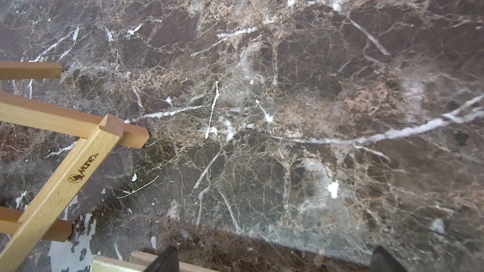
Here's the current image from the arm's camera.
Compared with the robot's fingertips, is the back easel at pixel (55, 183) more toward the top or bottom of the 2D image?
Top
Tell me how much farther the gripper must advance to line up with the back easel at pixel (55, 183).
9.5 centimetres
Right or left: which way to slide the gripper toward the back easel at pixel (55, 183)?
Left
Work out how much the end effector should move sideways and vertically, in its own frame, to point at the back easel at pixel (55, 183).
Left: 21.0 centimetres, down: 6.7 centimetres
